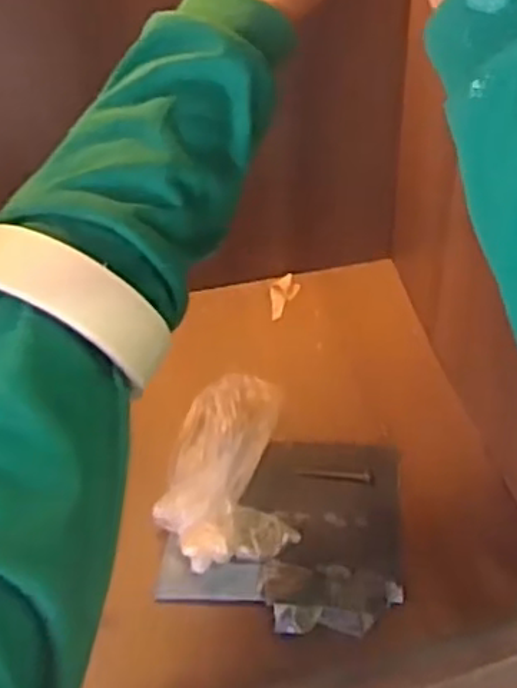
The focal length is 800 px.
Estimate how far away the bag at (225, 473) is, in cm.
49.4
